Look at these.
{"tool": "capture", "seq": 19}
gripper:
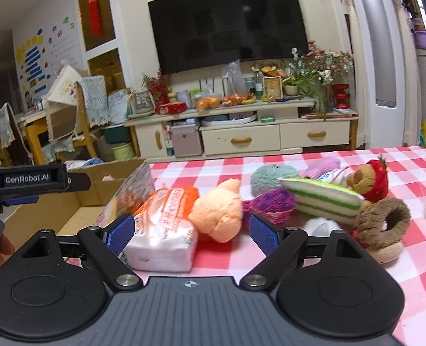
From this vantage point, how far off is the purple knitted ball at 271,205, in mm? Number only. 276
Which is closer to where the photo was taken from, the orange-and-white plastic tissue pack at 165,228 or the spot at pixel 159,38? orange-and-white plastic tissue pack at 165,228
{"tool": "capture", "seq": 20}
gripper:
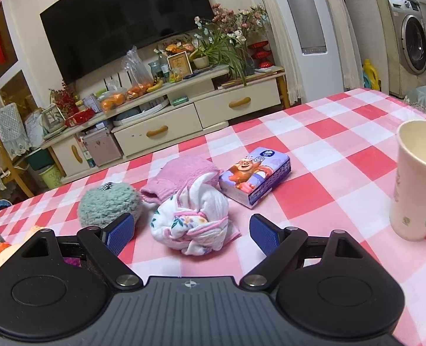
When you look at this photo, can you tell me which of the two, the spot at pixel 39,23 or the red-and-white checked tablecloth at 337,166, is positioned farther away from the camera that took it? spot at pixel 39,23
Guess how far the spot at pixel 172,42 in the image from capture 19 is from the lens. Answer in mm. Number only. 1433
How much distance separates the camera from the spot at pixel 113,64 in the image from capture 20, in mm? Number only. 1259
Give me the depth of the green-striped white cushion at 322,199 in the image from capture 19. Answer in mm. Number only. 256
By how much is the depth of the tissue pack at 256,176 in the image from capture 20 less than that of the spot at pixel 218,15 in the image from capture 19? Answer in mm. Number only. 1065
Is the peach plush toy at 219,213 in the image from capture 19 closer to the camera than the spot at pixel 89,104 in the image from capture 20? Yep.
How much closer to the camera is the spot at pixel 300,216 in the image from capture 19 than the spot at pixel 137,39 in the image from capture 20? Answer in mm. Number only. 842
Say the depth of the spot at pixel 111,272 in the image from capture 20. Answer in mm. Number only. 60
